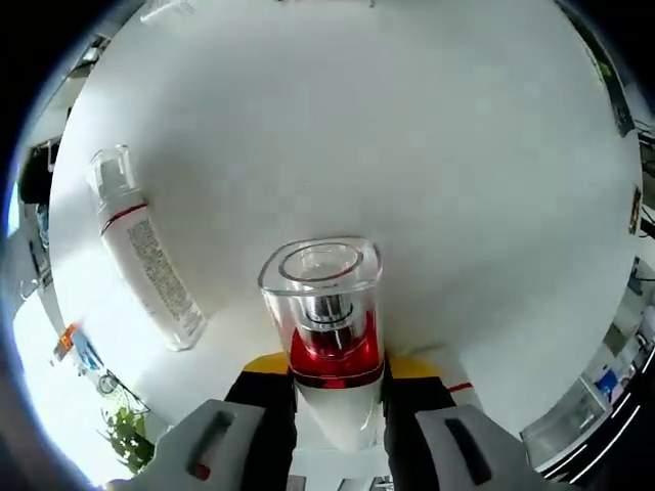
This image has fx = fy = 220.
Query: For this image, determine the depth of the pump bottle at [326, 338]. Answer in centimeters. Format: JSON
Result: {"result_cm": 7.2}
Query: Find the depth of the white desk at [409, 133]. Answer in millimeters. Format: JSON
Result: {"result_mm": 69}
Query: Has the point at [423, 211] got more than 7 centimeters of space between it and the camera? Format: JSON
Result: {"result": true}
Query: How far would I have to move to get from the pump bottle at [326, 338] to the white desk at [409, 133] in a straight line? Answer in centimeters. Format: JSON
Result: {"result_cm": 8.1}
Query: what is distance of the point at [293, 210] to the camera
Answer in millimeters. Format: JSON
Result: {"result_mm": 84}
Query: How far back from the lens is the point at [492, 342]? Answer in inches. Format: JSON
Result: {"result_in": 4.7}
